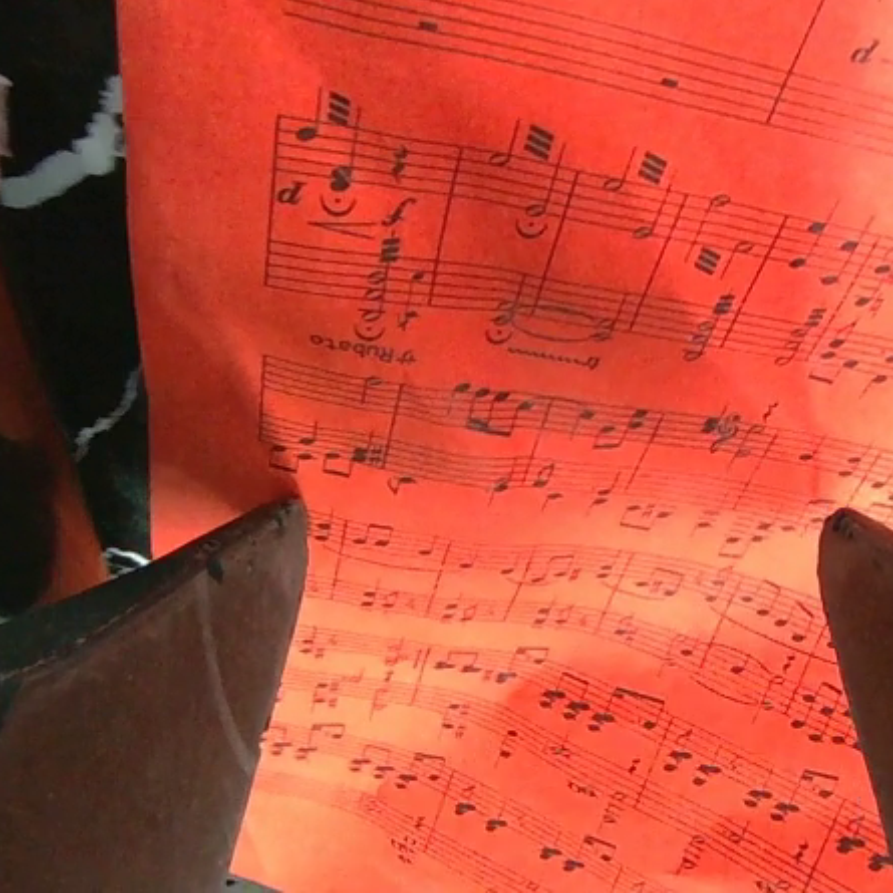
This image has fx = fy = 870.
> Lateral offset direction of the red music sheet at <679, 235> relative to the TCP: left or right?
right
> How far past the fingertips, in the pointing direction, is the red music sheet at <679, 235>? Use mm. A rough figure will do.
10
